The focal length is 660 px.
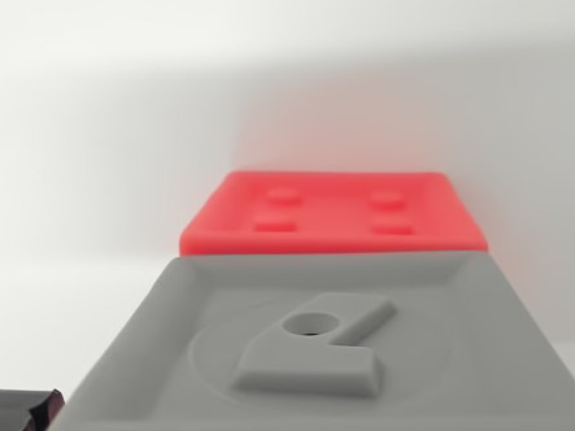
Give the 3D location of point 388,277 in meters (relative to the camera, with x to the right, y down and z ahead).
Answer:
(0.015, 0.009, 0.099)

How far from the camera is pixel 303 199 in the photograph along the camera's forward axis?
0.14 meters

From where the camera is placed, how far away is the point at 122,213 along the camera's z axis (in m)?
0.17

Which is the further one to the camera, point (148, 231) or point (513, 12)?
point (148, 231)

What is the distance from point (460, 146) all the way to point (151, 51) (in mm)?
77

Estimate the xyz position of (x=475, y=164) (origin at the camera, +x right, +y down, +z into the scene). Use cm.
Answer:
(4.6, -1.3, 15.9)

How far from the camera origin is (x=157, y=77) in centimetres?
16.0

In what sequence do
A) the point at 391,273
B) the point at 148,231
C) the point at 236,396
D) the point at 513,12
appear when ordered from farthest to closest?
1. the point at 148,231
2. the point at 513,12
3. the point at 391,273
4. the point at 236,396

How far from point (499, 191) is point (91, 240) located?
4.08 inches

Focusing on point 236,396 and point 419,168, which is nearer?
point 236,396

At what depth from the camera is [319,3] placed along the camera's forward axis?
6.01 inches

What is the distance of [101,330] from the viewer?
0.18m

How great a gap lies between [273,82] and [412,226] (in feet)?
0.18

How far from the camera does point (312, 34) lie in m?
0.15

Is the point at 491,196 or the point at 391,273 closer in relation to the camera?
the point at 391,273

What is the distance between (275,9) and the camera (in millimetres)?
154

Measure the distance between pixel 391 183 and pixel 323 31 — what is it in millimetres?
38

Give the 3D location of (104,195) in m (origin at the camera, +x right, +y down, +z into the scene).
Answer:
(-0.045, -0.005, 0.169)

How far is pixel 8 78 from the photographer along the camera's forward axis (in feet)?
0.54

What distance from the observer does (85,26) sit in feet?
0.52

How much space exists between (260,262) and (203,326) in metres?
0.02

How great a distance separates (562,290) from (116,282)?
0.12 m

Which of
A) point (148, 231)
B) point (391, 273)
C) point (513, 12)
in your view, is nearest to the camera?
point (391, 273)
